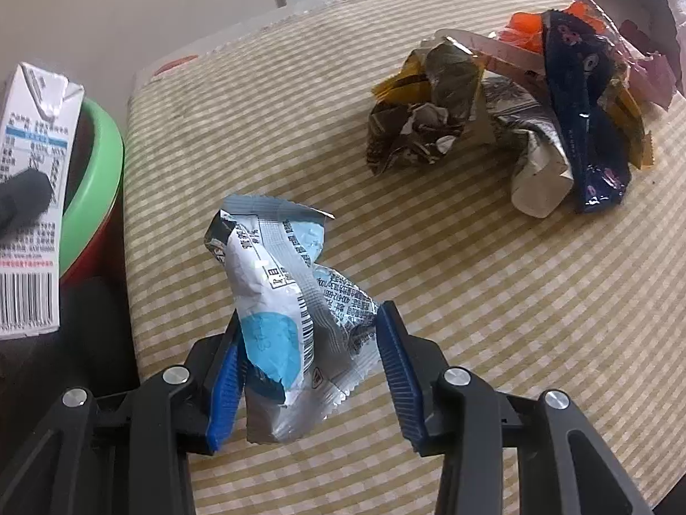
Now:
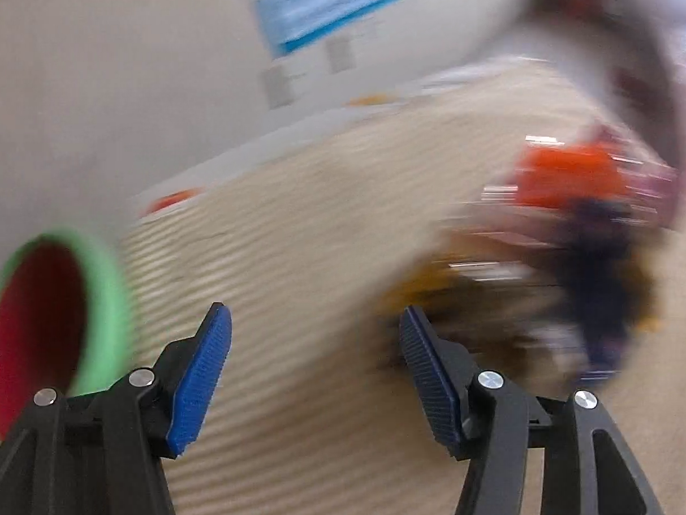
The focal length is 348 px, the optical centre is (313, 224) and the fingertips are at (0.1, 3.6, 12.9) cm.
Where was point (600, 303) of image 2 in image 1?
[591, 134]
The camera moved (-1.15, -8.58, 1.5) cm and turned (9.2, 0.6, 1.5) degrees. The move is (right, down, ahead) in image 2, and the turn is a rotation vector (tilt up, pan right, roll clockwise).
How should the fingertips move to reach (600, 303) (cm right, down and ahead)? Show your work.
In image 1: (591, 134)
Lens distortion: too large to triangulate
Depth by eye ≈ 14.2 cm
Right of the camera ≈ 16.1 cm
Down from the camera ≈ 4.4 cm
From the fingertips = (right, down, depth) − fingertips = (16.1, 4.4, 14.2) − (0.1, 3.6, 12.9) = (16.0, 0.8, 1.3) cm
Between the fingers? no
